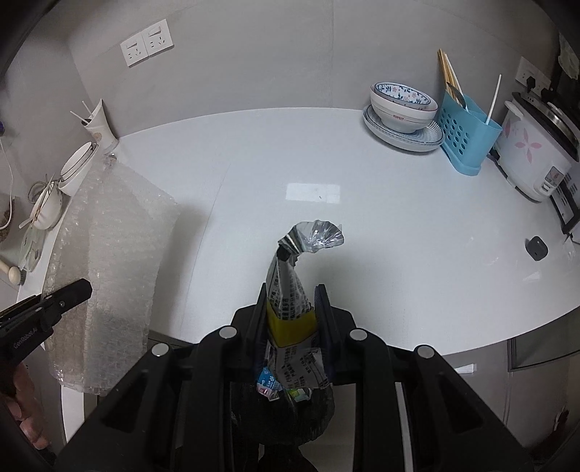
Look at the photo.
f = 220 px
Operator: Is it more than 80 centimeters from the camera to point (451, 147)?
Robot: no
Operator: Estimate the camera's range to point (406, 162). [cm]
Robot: 38.0 centimeters
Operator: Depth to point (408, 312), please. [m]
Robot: 0.243 meters
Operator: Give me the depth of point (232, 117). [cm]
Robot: 50.7 centimeters
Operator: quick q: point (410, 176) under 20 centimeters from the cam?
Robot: no
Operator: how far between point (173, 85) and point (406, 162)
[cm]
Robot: 60.9 centimeters
